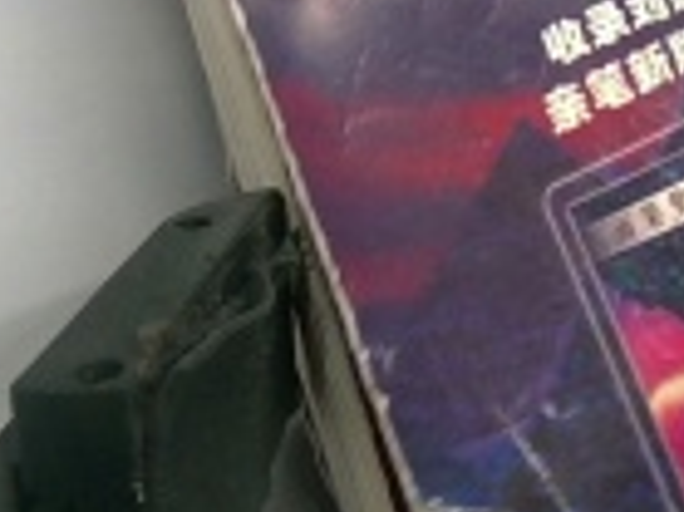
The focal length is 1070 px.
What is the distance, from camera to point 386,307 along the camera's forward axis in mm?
98

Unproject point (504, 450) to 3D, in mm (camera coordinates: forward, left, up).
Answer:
(106, -16, -19)

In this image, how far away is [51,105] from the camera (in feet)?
0.466

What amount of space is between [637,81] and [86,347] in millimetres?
77

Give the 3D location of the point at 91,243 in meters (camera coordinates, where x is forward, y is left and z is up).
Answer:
(0.134, 0.029, 0.002)

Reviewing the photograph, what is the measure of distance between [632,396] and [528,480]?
0.015 metres

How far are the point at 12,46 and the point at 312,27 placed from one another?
44 mm

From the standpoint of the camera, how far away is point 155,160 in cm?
14.3

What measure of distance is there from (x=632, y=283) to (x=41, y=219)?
0.070 metres

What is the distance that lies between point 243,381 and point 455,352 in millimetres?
31

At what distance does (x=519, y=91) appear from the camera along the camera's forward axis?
0.402 feet

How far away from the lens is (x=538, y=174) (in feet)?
0.390

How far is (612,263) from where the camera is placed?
4.54 inches

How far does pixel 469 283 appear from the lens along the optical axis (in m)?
0.113

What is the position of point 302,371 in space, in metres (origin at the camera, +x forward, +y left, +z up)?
(0.105, 0.003, -0.011)

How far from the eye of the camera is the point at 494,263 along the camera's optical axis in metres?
0.114

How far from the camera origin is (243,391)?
86 mm
